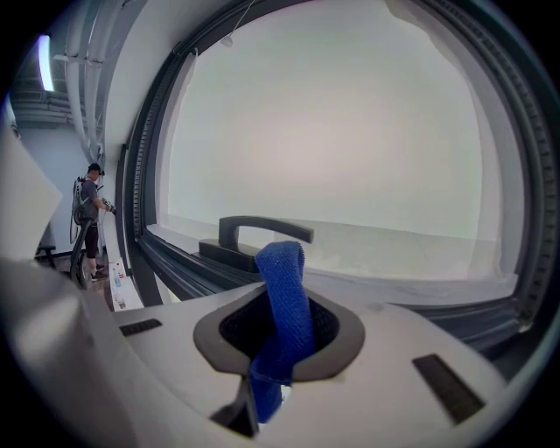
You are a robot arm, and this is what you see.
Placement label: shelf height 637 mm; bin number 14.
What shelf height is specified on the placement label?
637 mm
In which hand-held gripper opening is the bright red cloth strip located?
The cloth strip is blue, not red.
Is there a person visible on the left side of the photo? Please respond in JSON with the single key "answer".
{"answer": "yes"}
What distance separates pixel (398,193) from the point at (229,233) in centimetres?
Around 20 cm
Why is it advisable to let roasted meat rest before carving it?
Resting allows the juices to redistribute, so that the meat remains moist when it is carved.
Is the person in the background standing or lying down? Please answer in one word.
Standing
